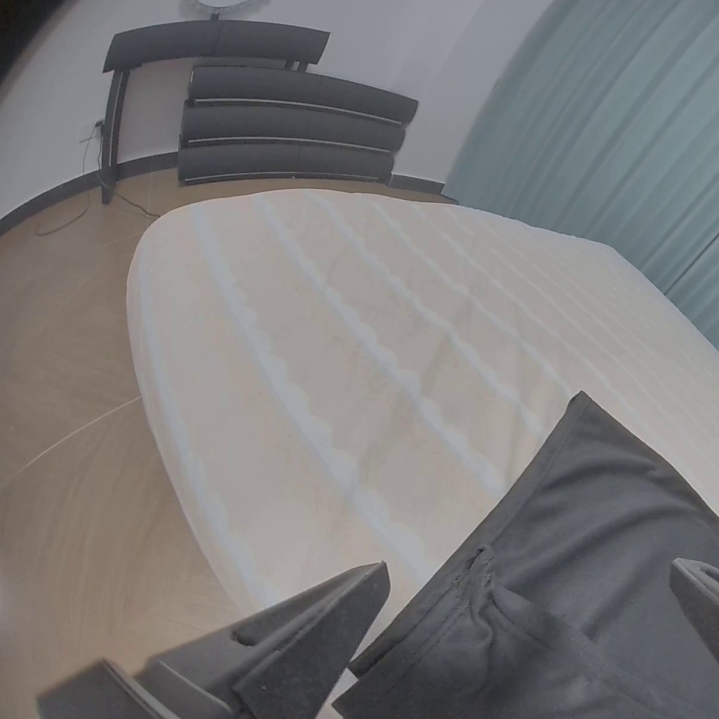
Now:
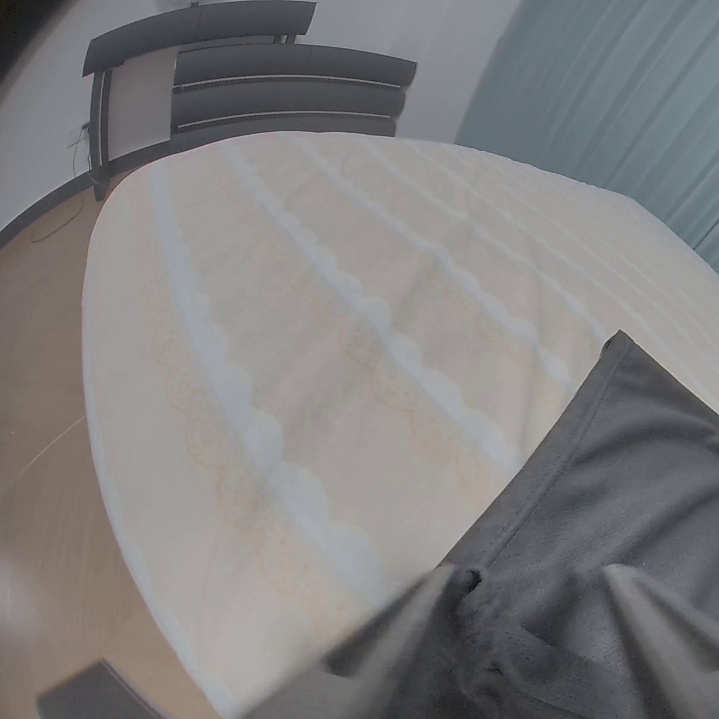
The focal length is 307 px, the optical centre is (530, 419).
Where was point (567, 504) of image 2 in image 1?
[537, 516]
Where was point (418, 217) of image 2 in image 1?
[430, 294]
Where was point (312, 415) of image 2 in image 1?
[375, 455]
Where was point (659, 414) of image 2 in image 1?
[609, 454]
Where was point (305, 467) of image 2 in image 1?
[373, 488]
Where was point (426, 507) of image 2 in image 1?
[449, 515]
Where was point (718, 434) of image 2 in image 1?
[658, 470]
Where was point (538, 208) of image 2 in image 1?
[524, 274]
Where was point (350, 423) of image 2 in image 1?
[400, 461]
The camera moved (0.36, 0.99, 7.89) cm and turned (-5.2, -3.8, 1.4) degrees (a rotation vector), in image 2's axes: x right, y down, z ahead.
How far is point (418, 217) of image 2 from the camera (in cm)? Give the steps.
Same point in image 1: (430, 294)
Lens distortion: too large to triangulate
Depth by eye ≈ 22.0 cm
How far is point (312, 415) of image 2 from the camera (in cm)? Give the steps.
Same point in image 1: (375, 455)
Lens distortion: too large to triangulate
Depth by eye ≈ 10.9 cm
